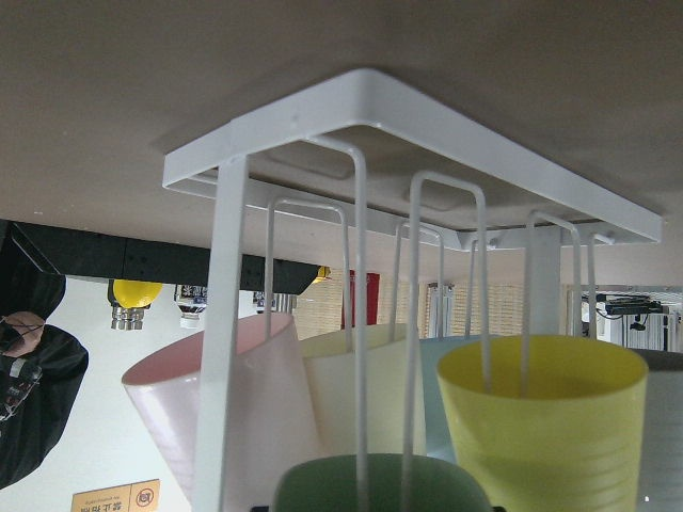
**Which of pixel 410,82 and pixel 447,160 is at the front, depth-wise?**
Pixel 410,82

**Which of pixel 447,102 and pixel 145,378 is at the front, depth-wise?**
Pixel 447,102

**Which of pixel 556,448 and pixel 177,450 is at the front, depth-wise?**
Pixel 556,448

**Give me the range from the camera to pixel 306,242.**
Roughly 0.486 m

**What's the as-the-crow-flies distance from pixel 447,102 to pixel 177,450?**
Roughly 0.159 m

**So how far is pixel 145,378 from pixel 410,82?**
Roughly 0.151 m

